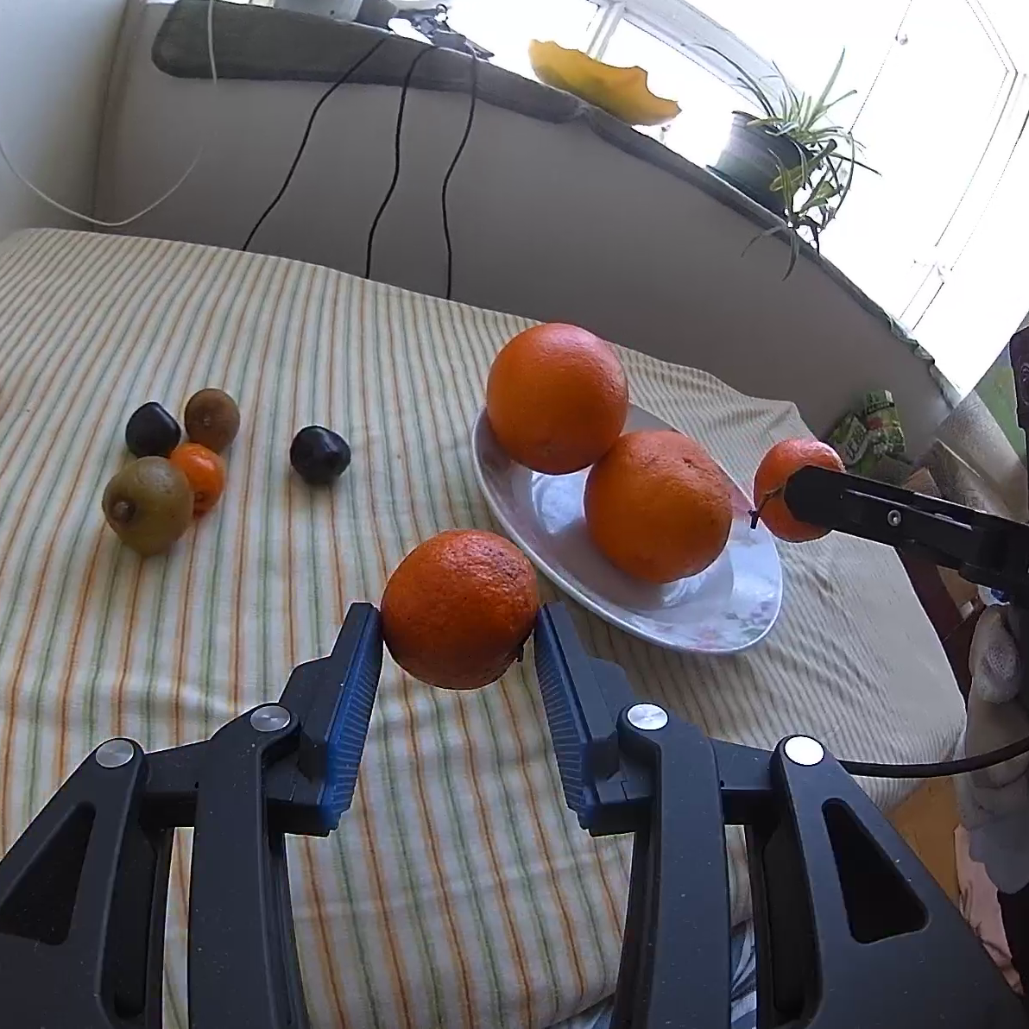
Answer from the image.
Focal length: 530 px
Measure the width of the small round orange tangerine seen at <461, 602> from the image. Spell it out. three centimetres
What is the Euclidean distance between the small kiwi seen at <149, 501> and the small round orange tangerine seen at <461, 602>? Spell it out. eleven centimetres
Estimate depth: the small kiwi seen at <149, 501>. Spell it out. fifteen centimetres
